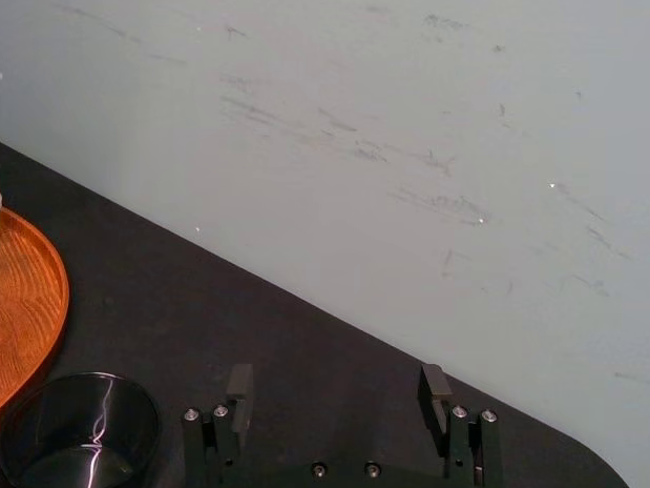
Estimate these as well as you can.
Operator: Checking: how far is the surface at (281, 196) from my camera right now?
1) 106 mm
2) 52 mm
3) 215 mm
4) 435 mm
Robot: 4
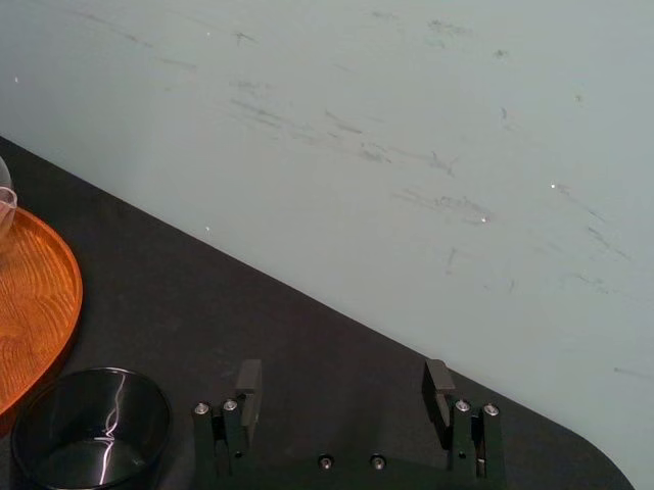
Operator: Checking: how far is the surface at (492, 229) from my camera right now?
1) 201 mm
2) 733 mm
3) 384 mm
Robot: 3
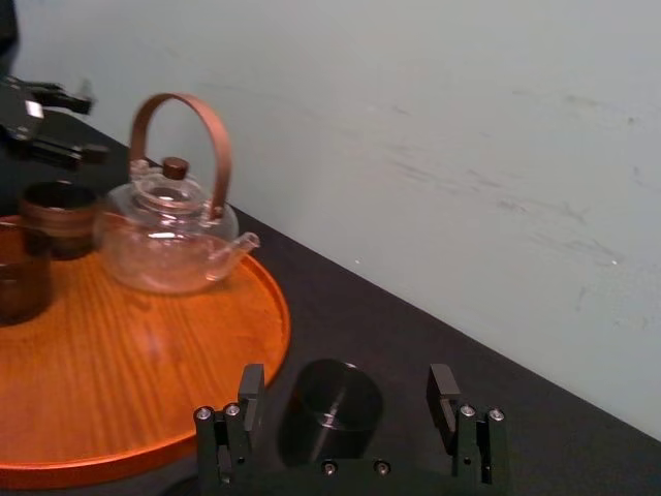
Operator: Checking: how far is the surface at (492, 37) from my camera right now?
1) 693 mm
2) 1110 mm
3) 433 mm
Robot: 3
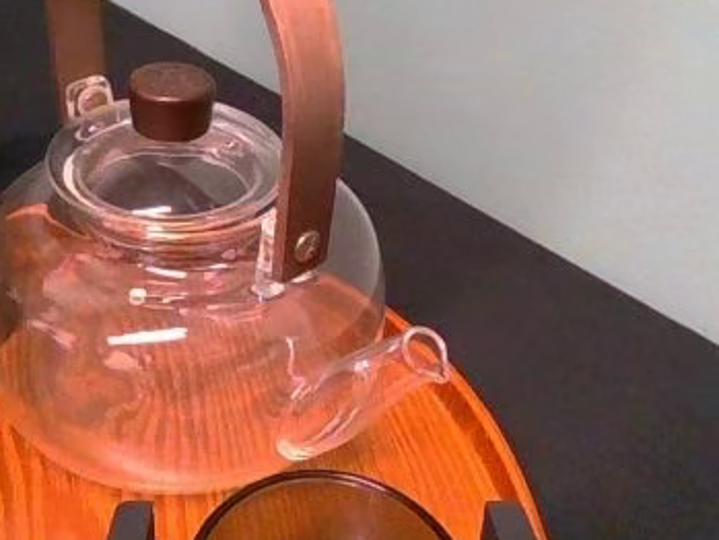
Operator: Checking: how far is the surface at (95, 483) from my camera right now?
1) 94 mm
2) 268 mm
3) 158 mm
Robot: 2
